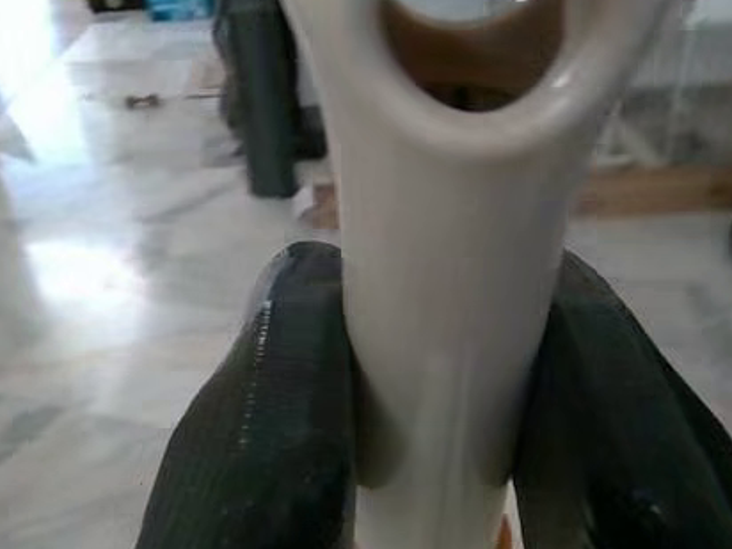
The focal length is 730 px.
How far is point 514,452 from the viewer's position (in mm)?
88

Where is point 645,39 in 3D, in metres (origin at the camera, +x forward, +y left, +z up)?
(0.064, -0.026, 0.022)

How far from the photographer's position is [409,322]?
6.6cm

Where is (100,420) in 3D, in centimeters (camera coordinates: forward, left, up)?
(114.9, 41.8, -22.7)

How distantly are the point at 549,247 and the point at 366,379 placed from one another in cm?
2.3

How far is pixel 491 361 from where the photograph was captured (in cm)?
6.9

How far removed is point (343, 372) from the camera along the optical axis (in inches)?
2.72

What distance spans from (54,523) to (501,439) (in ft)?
3.49

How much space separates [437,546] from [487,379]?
3.2 cm

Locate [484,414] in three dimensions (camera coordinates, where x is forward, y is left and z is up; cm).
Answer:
(7.5, -1.2, -1.4)

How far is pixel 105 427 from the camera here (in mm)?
1133

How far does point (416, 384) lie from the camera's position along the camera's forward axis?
71mm

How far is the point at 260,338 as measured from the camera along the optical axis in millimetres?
73

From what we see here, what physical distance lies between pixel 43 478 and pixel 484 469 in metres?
1.12

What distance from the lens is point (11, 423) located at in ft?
3.77

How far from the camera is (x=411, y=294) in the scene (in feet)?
0.21

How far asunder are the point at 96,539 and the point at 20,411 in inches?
12.10
